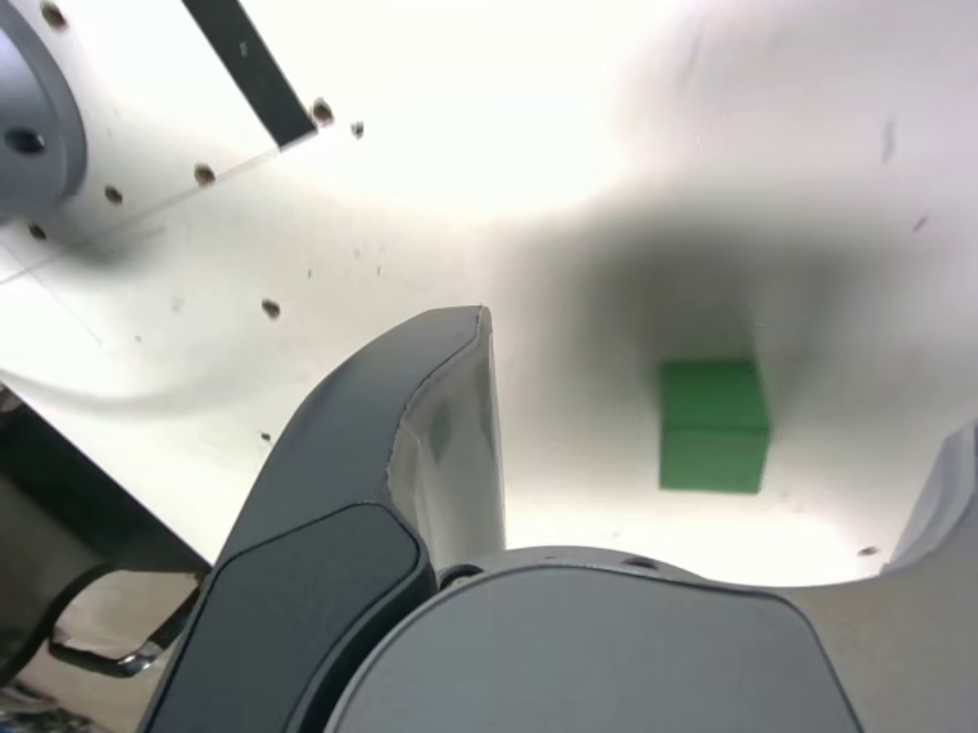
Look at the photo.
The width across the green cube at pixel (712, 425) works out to 0.04 m.
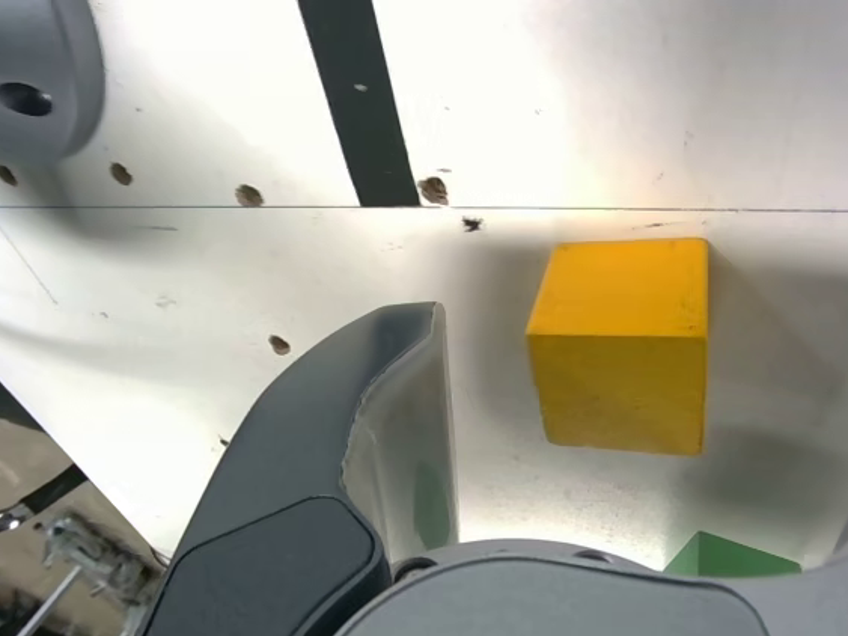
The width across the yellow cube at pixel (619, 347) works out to 0.04 m.
